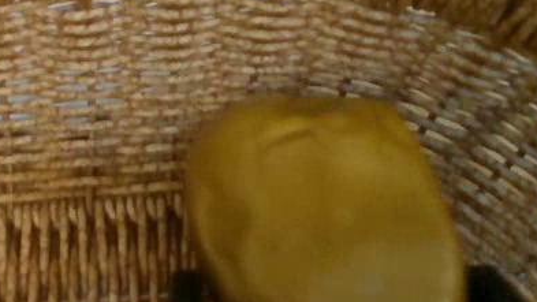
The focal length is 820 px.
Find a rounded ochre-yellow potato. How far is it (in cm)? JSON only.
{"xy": [323, 231], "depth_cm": 17.9}
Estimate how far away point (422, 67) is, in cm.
20.5
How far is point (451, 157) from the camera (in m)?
0.218
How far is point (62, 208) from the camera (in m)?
0.222
